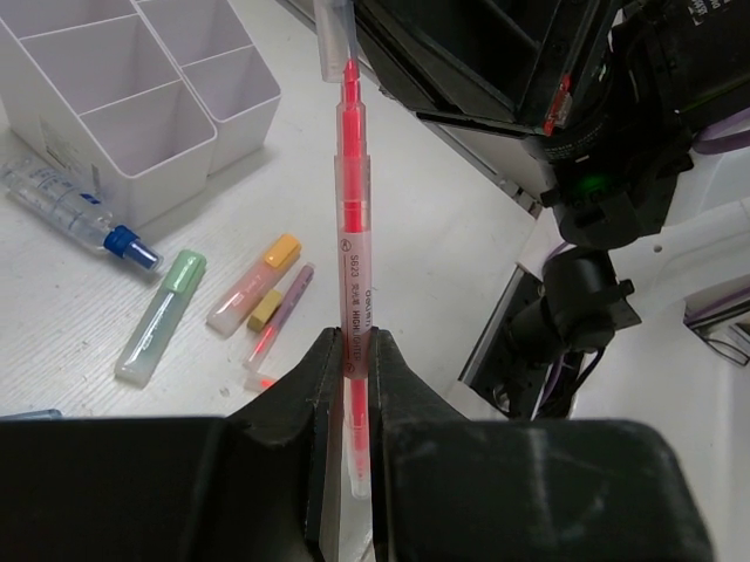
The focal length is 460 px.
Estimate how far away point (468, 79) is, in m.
0.140
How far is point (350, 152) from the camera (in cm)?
12.1
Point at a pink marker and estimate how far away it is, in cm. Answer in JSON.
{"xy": [352, 221], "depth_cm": 12.7}
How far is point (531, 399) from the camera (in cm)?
47.7
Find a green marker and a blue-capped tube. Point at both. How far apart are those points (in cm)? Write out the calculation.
Green marker: pixel (162, 319), depth ≈ 34.8 cm
Blue-capped tube: pixel (69, 205), depth ≈ 34.7 cm
Gap in the image plane ≈ 11.2 cm
Depth gap = 34.8 − 34.7 = 0.1 cm
Distance = √(gap in the image plane² + depth gap²) = √(11.2² + 0.1²) = 11.2 cm
